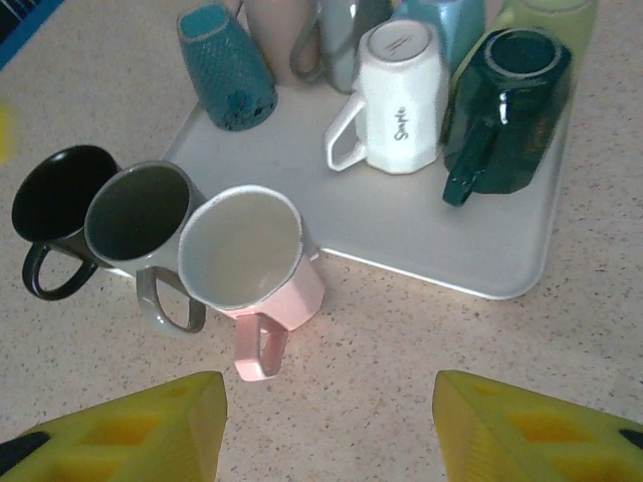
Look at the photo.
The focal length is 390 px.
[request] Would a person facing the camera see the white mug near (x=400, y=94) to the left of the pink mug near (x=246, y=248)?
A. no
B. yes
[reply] B
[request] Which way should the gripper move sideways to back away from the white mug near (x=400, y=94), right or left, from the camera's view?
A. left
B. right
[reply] A
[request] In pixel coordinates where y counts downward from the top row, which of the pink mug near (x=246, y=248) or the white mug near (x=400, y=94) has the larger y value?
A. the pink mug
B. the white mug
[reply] A
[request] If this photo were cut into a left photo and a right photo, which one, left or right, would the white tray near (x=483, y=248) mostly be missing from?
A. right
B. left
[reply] B
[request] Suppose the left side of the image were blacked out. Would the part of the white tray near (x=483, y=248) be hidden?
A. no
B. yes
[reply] A
